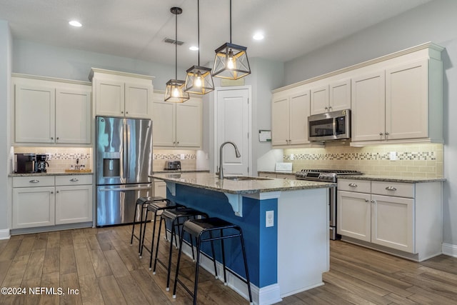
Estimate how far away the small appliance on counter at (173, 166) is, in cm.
564.8
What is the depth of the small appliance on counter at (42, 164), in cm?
453.5
